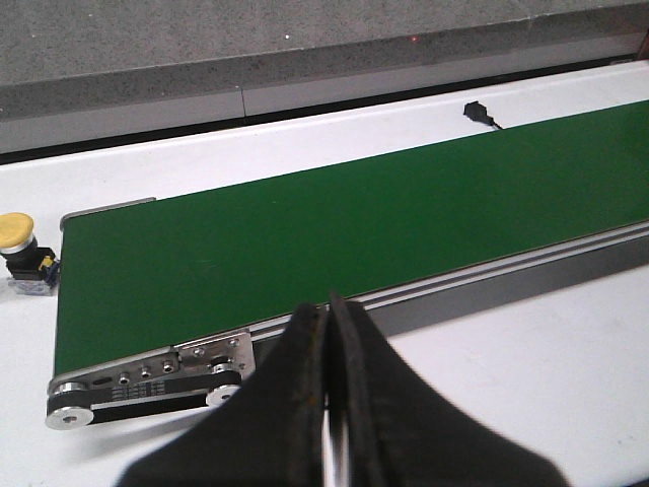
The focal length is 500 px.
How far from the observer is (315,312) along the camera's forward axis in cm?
11.2

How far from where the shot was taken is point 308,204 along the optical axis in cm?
43.5

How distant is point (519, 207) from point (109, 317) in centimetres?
33.8

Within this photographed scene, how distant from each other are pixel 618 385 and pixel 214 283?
322 mm

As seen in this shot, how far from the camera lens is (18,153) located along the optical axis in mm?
583

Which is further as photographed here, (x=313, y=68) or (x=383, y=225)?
(x=313, y=68)

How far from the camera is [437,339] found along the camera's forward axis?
419 millimetres

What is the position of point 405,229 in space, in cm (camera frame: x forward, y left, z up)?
(41.3, -6.6, -0.7)

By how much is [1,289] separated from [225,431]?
19.04 inches

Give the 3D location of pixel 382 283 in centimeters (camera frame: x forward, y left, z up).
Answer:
(37.6, -4.3, -4.7)

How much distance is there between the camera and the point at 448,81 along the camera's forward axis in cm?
67.2

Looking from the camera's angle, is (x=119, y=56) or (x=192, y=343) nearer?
(x=192, y=343)

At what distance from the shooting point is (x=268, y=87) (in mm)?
604

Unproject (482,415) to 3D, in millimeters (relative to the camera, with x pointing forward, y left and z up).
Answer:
(374, -117, -145)

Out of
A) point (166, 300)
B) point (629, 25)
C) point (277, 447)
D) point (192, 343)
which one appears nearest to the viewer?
point (277, 447)

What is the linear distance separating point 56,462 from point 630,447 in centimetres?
40.8

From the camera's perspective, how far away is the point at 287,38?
590 millimetres

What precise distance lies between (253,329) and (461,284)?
168mm

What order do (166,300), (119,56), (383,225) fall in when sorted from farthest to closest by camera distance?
(119,56), (383,225), (166,300)

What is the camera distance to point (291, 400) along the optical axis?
7.4cm

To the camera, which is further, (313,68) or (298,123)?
(298,123)

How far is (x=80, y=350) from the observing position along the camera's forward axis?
0.34 metres

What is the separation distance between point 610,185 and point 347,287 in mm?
263
